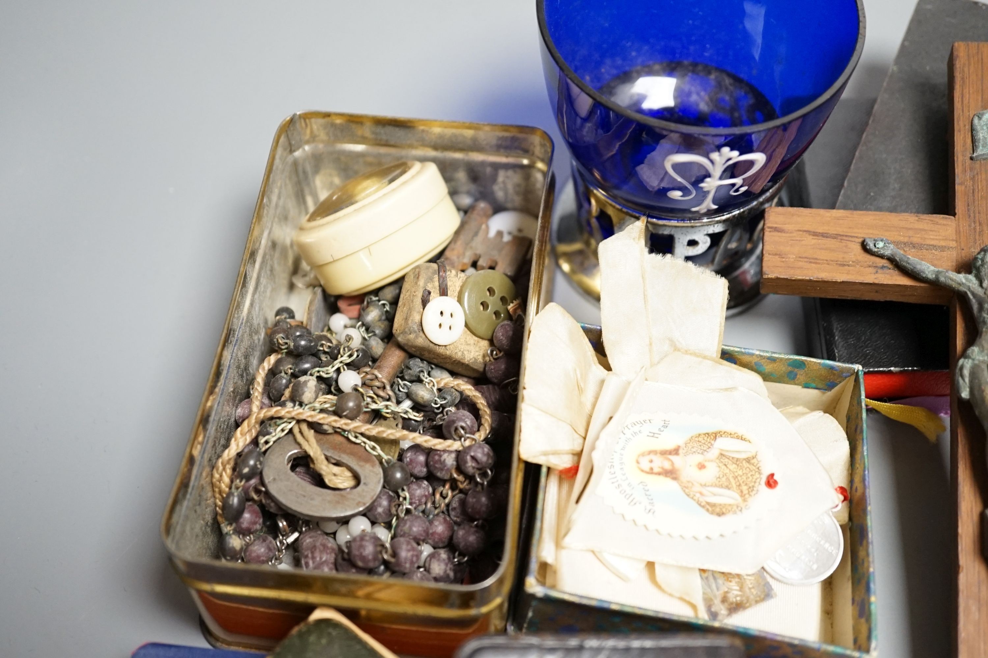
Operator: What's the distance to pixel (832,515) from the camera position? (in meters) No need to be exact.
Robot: Looks like 0.36 m.
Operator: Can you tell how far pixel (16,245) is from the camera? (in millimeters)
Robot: Looks like 436 mm.
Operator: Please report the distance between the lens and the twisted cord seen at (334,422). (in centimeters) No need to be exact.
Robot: Roughly 36 cm from the viewpoint.
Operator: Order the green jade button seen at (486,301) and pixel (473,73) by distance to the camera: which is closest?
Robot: Pretty sure it's the green jade button seen at (486,301).
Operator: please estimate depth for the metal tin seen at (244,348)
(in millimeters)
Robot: The camera is 376 mm from the metal tin seen at (244,348).
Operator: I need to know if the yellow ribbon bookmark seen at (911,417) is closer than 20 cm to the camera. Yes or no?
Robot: No
